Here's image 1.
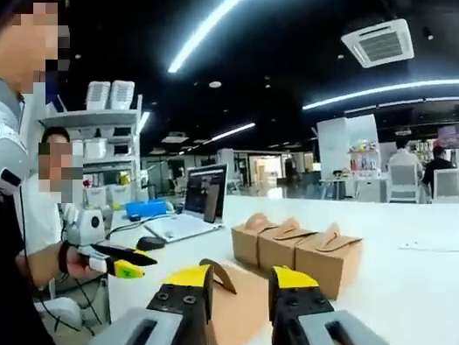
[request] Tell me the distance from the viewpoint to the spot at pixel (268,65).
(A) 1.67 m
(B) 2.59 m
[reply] B
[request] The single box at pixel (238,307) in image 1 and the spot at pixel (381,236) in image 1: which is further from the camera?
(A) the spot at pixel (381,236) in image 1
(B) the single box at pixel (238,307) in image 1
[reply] A
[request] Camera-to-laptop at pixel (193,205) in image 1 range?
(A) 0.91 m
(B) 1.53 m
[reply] A
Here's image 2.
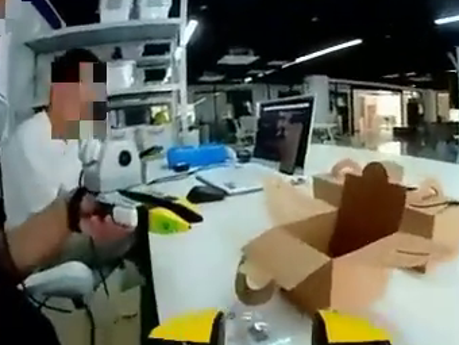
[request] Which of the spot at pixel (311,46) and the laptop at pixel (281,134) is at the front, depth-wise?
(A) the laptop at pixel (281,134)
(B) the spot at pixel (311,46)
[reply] A
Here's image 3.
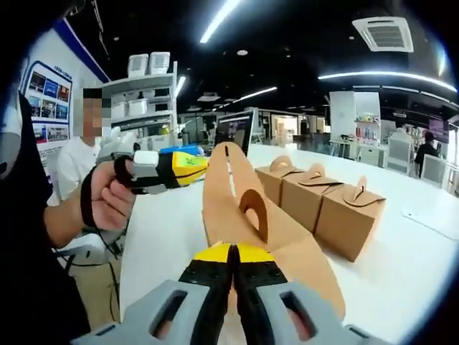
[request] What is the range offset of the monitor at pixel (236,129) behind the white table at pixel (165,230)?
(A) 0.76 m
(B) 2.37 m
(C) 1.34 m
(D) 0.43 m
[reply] D
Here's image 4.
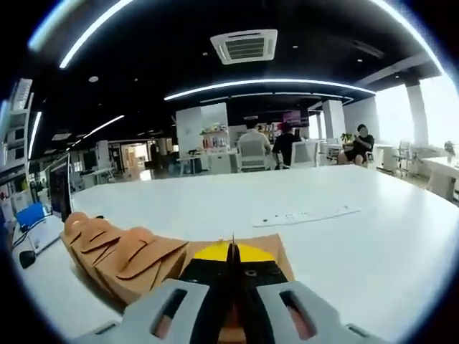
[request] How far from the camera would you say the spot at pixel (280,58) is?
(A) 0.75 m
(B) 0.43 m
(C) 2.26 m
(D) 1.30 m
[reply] C
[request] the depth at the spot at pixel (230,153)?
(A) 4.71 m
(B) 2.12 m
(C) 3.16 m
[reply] C
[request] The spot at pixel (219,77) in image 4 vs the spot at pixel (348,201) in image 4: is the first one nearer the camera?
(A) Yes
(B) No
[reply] B
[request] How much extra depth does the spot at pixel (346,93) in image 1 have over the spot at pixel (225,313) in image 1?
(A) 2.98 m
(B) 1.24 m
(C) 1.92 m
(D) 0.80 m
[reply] A
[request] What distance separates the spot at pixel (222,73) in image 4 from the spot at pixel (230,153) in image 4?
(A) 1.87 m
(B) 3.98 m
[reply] A
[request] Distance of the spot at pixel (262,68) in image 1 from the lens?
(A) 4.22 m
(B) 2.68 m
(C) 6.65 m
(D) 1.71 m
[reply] B
